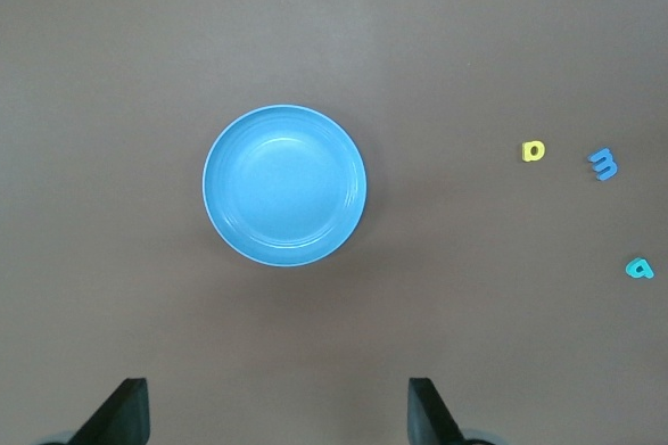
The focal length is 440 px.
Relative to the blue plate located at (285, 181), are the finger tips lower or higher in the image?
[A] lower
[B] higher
A
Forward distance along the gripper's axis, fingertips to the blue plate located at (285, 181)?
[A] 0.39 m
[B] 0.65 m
A
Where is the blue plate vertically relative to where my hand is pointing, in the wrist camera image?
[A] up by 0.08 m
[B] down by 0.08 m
A
